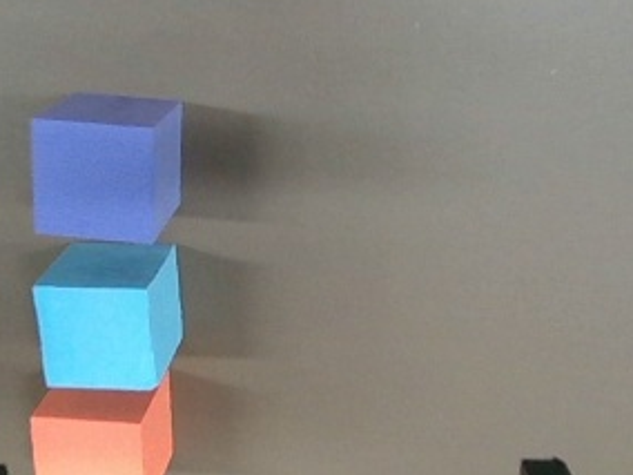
> Distance of the spot at pixel (232,208) from the lens in centimeters?
approximately 48.8 cm
> Camera distance of the spot at pixel (493,197) in centimeters?
approximately 47.0 cm
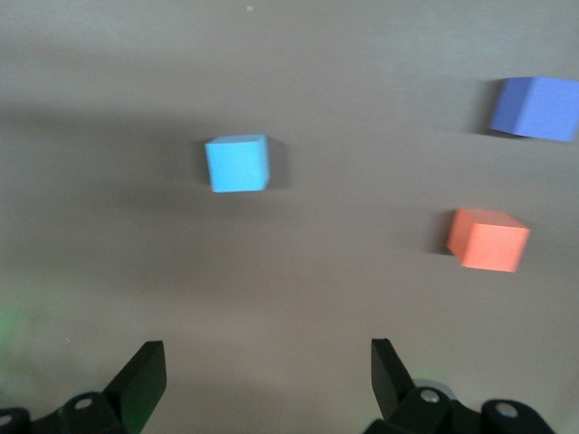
> Distance of the spot at pixel (145,257) from the lens in centimeters?
approximately 53.5 cm
> Camera distance of the spot at pixel (214,347) in centimeters?
approximately 58.9 cm
